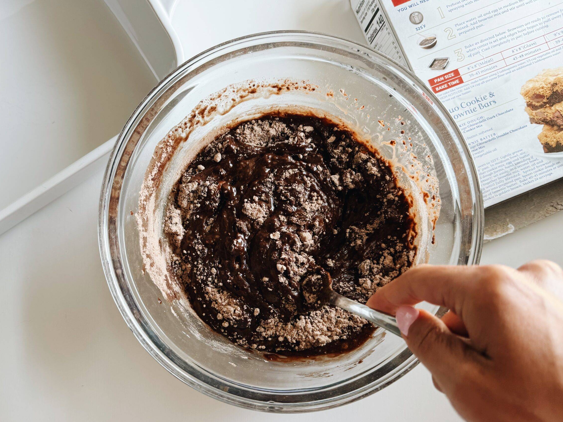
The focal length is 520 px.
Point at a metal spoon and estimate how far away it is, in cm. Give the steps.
Location: (329, 296)
Opposite edges: (304, 280), (399, 330)
Span in the image = sqrt((399 - 304)^2 + (330 - 280)^2) = 107 px
Physical span: about 6.5 cm
Distance from the camera = focal length * physical span / span in the image = 520 * 6.5 / 107 = 31.6 cm
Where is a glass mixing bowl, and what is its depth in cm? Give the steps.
Location: (321, 91)
Opposite edges: (181, 377), (378, 53)
Span in the image = sqrt((378 - 181)^2 + (377 - 53)^2) = 379 px
Physical span: about 22.9 cm
Distance from the camera = focal length * physical span / span in the image = 520 * 22.9 / 379 = 31.4 cm
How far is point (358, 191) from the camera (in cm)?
33.0
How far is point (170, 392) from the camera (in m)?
0.343
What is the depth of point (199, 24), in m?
0.357
